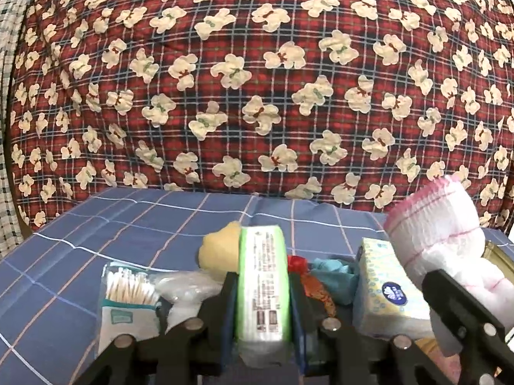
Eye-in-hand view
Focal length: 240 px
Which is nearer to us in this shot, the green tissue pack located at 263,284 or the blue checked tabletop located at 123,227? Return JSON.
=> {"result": "green tissue pack"}
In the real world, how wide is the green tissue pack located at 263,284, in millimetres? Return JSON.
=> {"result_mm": 23}
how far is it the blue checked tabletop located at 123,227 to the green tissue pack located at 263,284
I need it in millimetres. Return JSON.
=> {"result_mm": 325}
